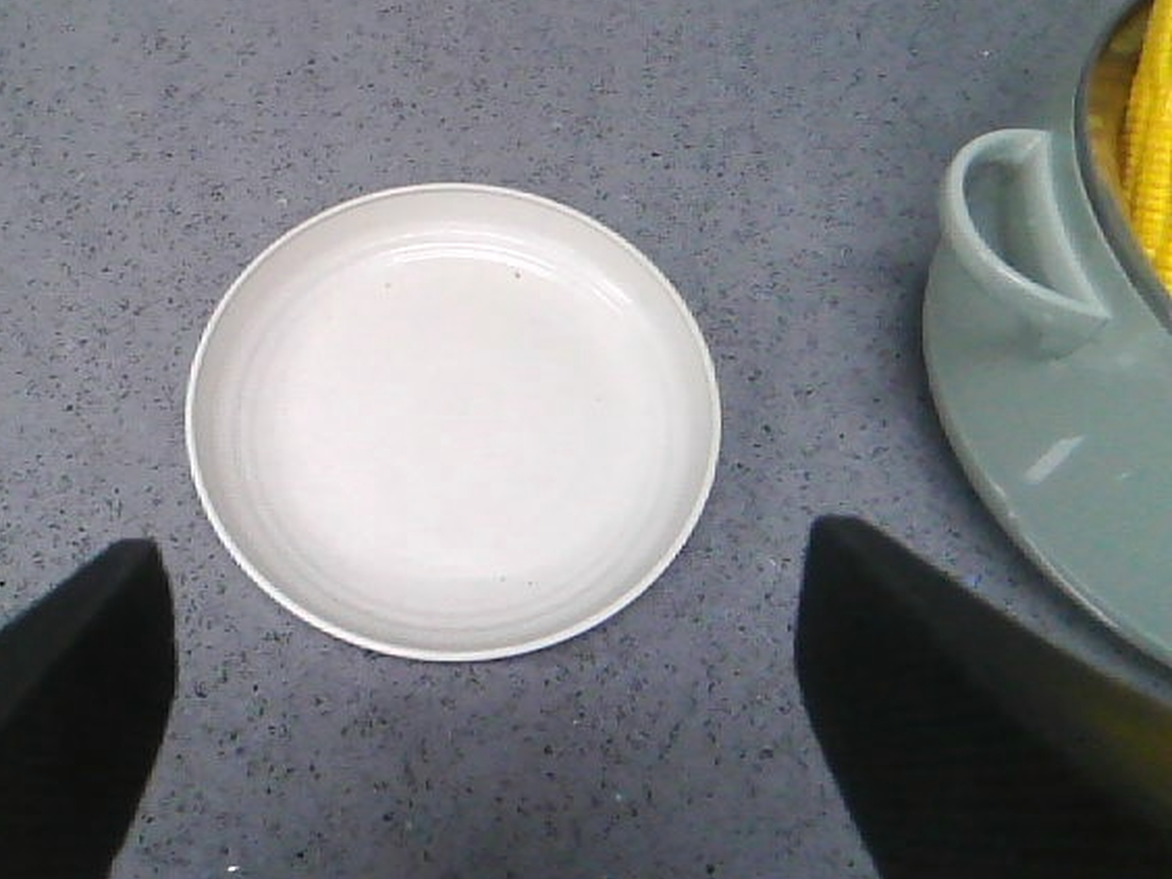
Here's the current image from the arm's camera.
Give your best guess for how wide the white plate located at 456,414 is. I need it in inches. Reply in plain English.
Measured across, the white plate located at 456,414 comes to 7.6 in.

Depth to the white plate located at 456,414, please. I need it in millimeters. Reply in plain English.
The z-distance from the camera to the white plate located at 456,414 is 399 mm.

